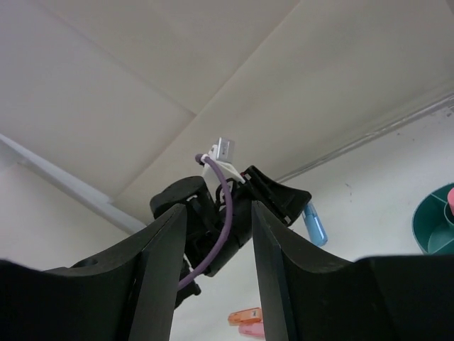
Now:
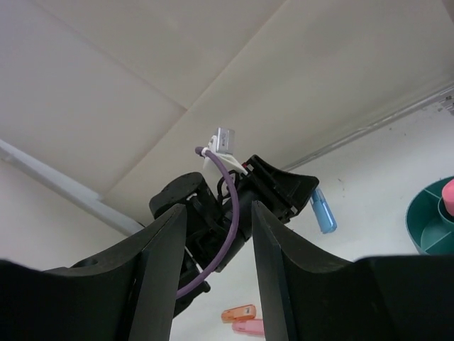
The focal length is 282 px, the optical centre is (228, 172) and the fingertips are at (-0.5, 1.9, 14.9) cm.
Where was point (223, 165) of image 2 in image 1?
[222, 173]
